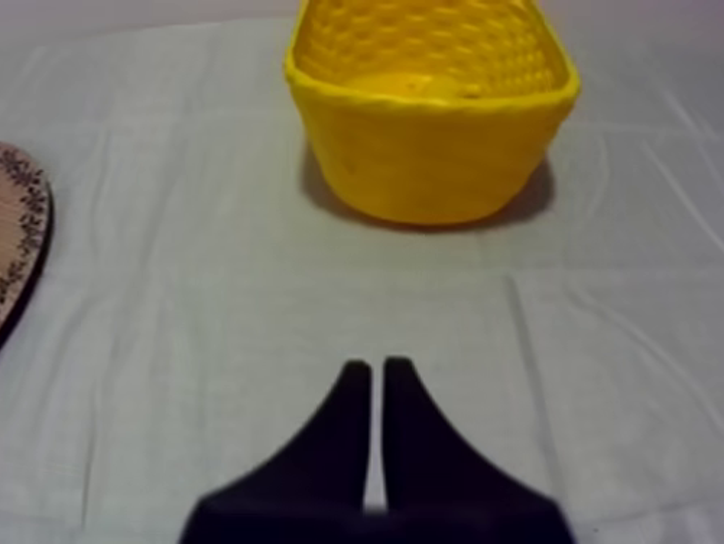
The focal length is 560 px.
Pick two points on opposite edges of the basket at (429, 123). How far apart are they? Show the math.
Actual size: about 15.4 cm
Edges: (299, 112), (570, 112)
Apparent size = 570 - 299 = 271 px
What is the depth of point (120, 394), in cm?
27.0
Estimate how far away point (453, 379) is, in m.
0.292
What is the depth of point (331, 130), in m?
0.301
